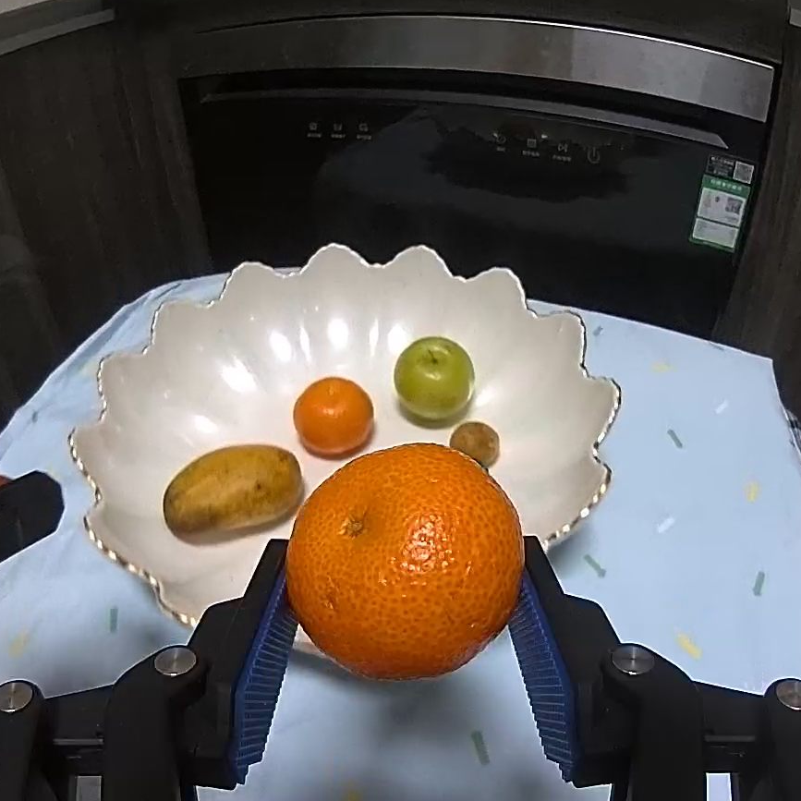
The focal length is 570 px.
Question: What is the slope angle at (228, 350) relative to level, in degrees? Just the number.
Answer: 54

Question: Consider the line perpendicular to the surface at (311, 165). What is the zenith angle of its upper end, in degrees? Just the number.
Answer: 88

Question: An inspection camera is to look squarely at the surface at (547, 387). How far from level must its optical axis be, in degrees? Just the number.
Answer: 38

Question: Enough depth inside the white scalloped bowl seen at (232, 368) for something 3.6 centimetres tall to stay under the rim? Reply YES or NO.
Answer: YES

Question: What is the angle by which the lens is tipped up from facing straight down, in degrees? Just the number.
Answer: 48

